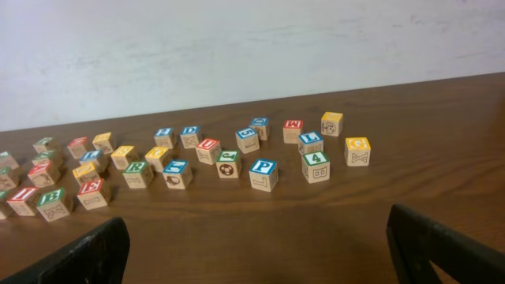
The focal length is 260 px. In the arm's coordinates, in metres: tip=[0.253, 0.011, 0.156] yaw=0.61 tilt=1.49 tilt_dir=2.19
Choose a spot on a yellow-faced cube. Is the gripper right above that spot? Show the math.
Yellow-faced cube: pixel (358, 149)
Where the gripper would land: below the picture
Gap right in the picture ~ 0.134 m
Gap up in the picture ~ 0.239 m
Picture right, in the arm's axes = (cos(yaw), sin(yaw)) = (cos(0.61), sin(0.61)) = (0.820, 0.573)
Picture up, in the arm's axes = (-sin(yaw), cos(yaw)) = (-0.573, 0.820)
Move = gap right * picture right + gap up * picture up = 0.134 * (0.820, 0.573) + 0.239 * (-0.573, 0.820) = (-0.027, 0.273) m
Goal = tip + move = (0.253, 0.011) + (-0.027, 0.273) = (0.226, 0.284) m
Length of the move = sqrt((-0.027)**2 + 0.273**2) = 0.274 m
Lined up (within 0.02 m)? 0.274 >= 0.02, so no
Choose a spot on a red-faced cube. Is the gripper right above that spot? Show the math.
Red-faced cube: pixel (209, 146)
Where the gripper would land: below the picture
Gap right in the picture ~ -0.084 m
Gap up in the picture ~ 0.290 m
Picture right, in the arm's axes = (cos(yaw), sin(yaw)) = (cos(0.61), sin(0.61)) = (0.820, 0.573)
Picture up, in the arm's axes = (-sin(yaw), cos(yaw)) = (-0.573, 0.820)
Move = gap right * picture right + gap up * picture up = -0.084 * (0.820, 0.573) + 0.290 * (-0.573, 0.820) = (-0.235, 0.190) m
Goal = tip + move = (0.253, 0.011) + (-0.235, 0.190) = (0.018, 0.201) m
Length of the move = sqrt((-0.235)**2 + 0.190**2) = 0.302 m
Lined up (within 0.02 m)? 0.302 >= 0.02, so no
